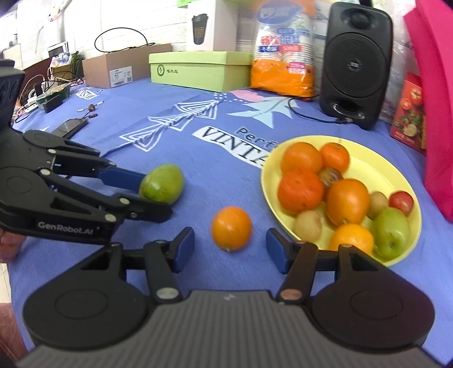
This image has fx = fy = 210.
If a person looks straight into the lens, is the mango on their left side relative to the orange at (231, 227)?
no
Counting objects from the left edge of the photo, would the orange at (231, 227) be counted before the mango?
no
